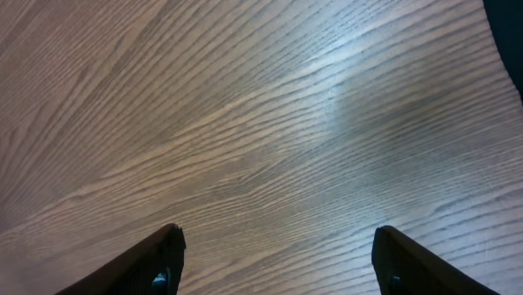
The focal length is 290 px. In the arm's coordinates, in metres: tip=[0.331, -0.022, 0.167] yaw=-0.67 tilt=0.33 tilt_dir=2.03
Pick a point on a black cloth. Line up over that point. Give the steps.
Black cloth: at (522, 0)
Going straight down, the gripper lands at: (336, 121)
Offset right in the picture ≈ 0.120 m
Offset up in the picture ≈ 0.095 m
Picture right, in the arm's axes = (cos(yaw), sin(yaw)) = (cos(-0.67), sin(-0.67)) = (0.784, -0.621)
Picture up, in the arm's axes = (-sin(yaw), cos(yaw)) = (0.621, 0.784)
Move = offset right × picture right + offset up × picture up = 0.120 × (0.784, -0.621) + 0.095 × (0.621, 0.784) = (0.153, 0.000) m
Target = tip + move = (0.331, -0.022) + (0.153, 0.000) = (0.484, -0.022) m
Distance to move = √(0.153² + 0.000²) = 0.153 m
Lined up already (within 0.02 m)? 0.153 ≥ 0.02, so no
